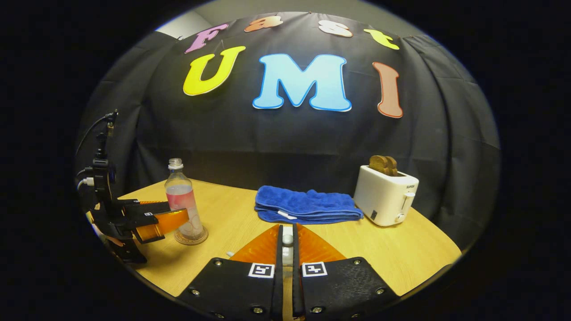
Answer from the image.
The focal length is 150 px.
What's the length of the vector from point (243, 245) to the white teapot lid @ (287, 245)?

About 8.9 inches.

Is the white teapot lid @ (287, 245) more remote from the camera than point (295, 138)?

No.

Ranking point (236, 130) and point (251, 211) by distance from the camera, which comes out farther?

Point (236, 130).

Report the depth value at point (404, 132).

About 18.6 inches.

